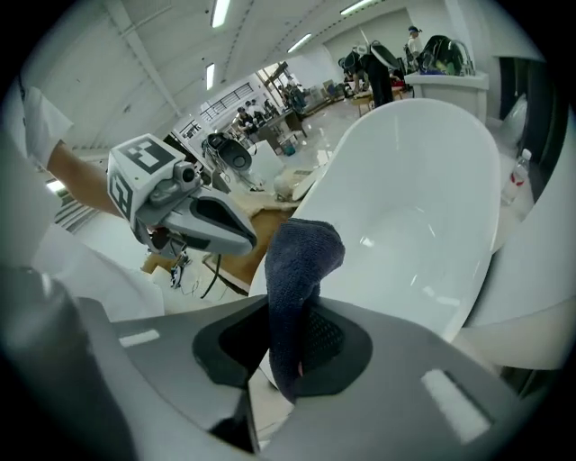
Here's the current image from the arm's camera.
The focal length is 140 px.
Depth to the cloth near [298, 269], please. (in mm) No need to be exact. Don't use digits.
eighty-seven millimetres
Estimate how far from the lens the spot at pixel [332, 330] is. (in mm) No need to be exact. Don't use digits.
sixty-one millimetres
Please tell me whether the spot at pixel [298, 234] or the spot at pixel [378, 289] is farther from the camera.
the spot at pixel [378, 289]
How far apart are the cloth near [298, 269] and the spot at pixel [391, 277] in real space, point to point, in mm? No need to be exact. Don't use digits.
seven hundred thirty-seven millimetres
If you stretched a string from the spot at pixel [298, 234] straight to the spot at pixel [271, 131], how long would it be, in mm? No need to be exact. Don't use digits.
three thousand one hundred forty-seven millimetres
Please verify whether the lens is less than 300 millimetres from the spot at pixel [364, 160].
no
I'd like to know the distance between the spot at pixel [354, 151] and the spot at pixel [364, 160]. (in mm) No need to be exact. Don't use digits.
ninety millimetres
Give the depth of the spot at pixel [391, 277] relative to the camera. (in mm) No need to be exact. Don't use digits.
five hundred sixty-five millimetres
